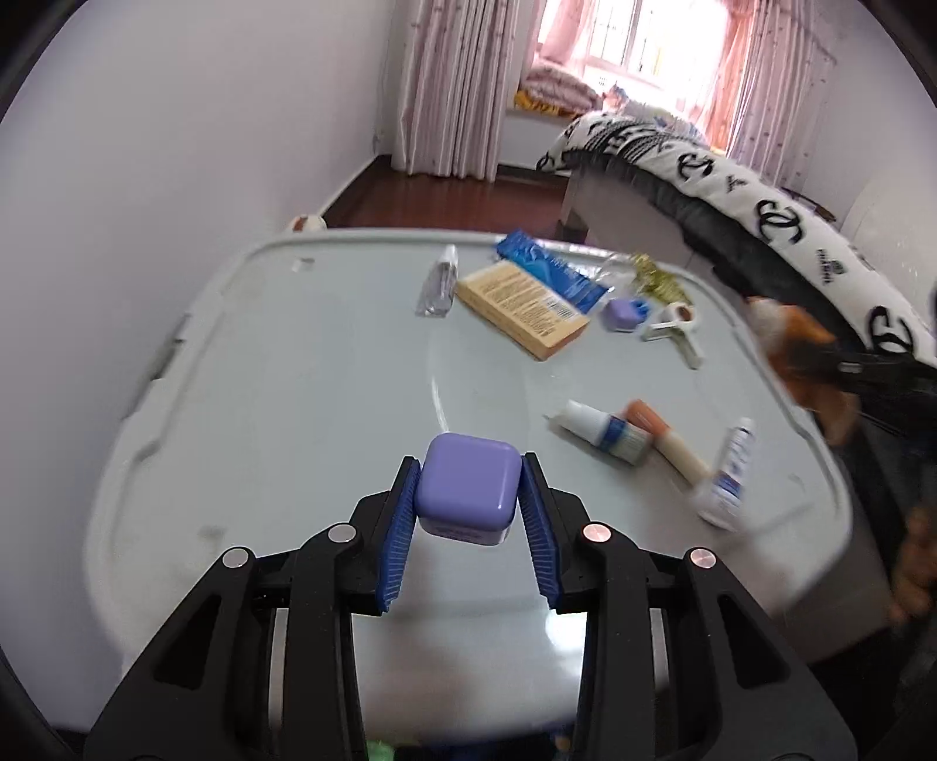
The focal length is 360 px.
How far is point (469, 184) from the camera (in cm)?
174.0
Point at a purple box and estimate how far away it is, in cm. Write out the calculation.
Position in the image: (467, 490)
Endpoints: (420, 479), (516, 497)
Apparent size = √((516 - 420)² + (497 - 479)²) = 98 px
Physical size ≈ 2.8 cm
Depth = focal length · physical size / apparent size = 360 · 2.8 / 98 = 10.3 cm
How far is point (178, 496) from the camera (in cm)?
15.1
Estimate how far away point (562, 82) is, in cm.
142.0
